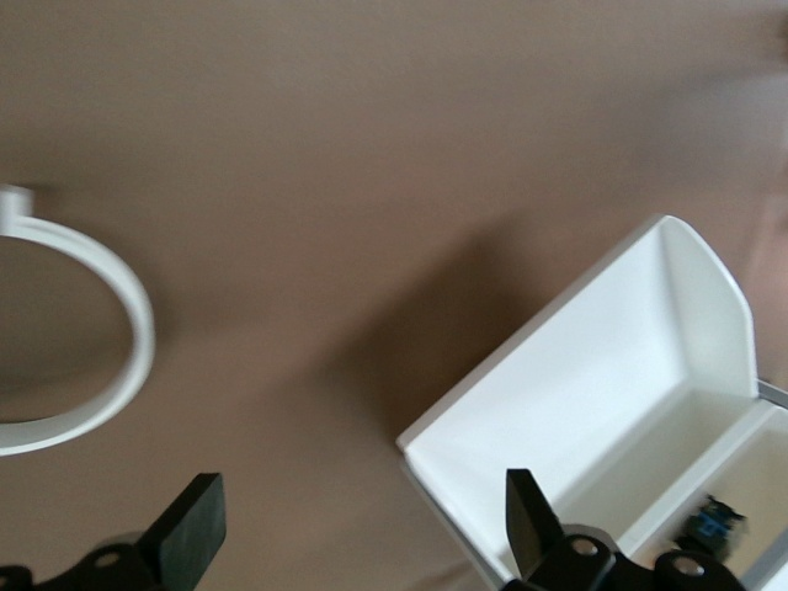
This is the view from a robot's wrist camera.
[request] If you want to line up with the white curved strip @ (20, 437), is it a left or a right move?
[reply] left
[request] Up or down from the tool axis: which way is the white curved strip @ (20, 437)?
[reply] down
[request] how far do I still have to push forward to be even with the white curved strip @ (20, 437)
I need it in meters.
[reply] 0.160
